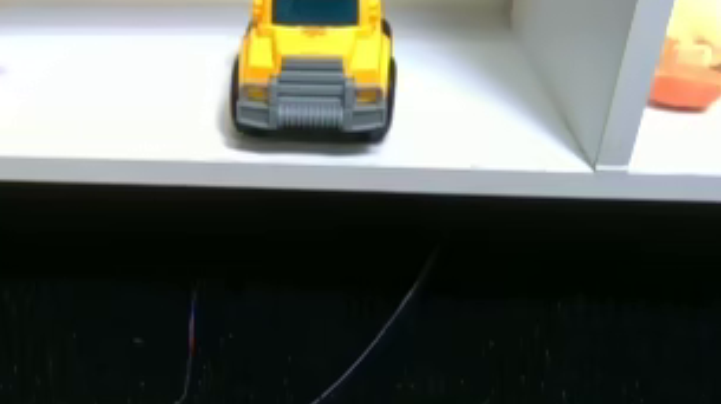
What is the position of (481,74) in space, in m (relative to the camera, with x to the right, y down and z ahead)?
(0.056, -0.060, 0.383)

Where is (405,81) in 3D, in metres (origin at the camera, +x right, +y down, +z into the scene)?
(0.020, -0.056, 0.372)

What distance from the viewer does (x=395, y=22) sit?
1.472ft

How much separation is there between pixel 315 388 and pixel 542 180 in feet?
0.406

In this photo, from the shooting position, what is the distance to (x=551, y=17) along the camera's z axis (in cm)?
37.6

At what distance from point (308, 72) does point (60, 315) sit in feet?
0.563

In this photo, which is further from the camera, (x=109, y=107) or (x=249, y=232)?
(x=249, y=232)

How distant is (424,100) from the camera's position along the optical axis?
0.356 metres

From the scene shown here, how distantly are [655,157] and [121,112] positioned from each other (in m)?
0.221

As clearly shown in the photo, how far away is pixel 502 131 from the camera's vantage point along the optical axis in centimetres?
33.0

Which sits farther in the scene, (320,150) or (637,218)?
(637,218)

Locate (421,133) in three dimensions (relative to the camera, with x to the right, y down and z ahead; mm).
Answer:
(24, -28, 327)

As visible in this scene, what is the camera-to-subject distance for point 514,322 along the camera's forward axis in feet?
1.217

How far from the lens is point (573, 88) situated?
13.43 inches

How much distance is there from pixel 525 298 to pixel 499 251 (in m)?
0.041

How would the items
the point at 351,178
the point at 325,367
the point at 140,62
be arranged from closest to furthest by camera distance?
the point at 351,178 < the point at 325,367 < the point at 140,62

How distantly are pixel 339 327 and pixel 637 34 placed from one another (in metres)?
0.171

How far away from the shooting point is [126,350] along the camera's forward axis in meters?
0.330

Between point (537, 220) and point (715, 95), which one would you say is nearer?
point (715, 95)

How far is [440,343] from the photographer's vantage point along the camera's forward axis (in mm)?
352

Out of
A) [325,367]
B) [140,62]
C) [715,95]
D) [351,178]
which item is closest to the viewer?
[351,178]

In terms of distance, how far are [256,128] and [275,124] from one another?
15mm

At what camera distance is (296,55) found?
28.3 cm
